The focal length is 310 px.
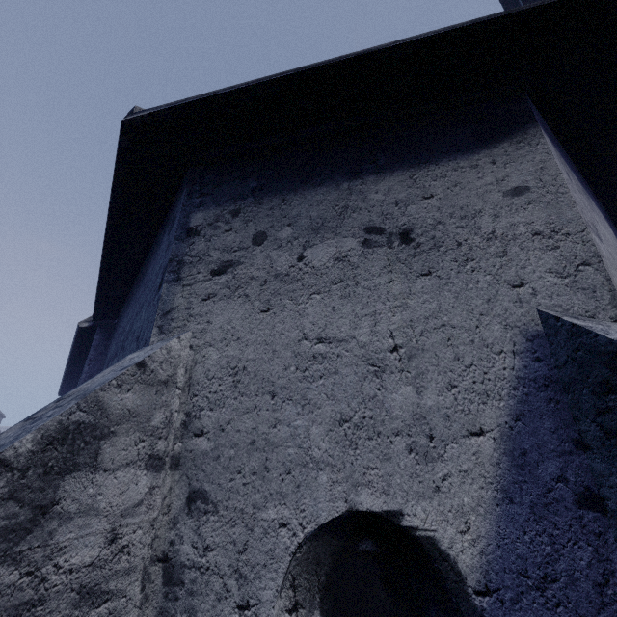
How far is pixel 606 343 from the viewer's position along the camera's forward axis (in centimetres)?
156

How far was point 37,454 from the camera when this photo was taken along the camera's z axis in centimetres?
151

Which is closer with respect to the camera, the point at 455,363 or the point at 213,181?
the point at 455,363

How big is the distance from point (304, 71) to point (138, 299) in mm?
3622

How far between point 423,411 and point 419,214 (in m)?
1.51

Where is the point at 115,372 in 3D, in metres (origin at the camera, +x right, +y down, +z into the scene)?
(-1.30, 0.43, 2.07)

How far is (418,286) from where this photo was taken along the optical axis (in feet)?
7.28

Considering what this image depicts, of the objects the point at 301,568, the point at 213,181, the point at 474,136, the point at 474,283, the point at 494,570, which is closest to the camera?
the point at 494,570

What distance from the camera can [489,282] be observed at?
6.91 feet

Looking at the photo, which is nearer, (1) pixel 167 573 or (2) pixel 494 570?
(2) pixel 494 570

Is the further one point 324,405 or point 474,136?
point 474,136

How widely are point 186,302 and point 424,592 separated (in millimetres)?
2529

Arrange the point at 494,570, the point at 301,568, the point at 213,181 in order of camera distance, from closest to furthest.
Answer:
the point at 494,570, the point at 301,568, the point at 213,181

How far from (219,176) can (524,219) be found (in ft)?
9.27

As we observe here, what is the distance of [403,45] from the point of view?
2346 millimetres

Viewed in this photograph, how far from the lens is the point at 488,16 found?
221cm

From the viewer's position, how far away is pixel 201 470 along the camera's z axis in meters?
2.06

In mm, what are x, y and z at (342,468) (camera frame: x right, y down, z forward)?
(206, 962, 1859)

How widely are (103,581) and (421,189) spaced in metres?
3.30

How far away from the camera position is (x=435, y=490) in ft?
5.59

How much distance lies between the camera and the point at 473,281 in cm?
213

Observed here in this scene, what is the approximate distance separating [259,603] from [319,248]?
2320 mm

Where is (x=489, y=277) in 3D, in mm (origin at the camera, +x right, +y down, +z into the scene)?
(1243, -215, 2121)
